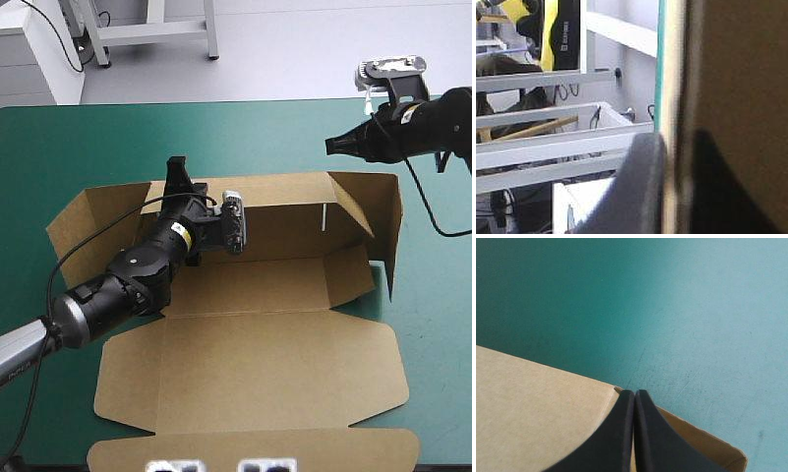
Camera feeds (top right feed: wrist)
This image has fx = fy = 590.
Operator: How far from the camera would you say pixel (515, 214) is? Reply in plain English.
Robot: About 7.0 ft.
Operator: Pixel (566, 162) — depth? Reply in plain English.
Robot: That's 7.0 ft.
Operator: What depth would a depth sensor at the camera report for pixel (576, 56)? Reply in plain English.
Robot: Approximately 10.4 ft.
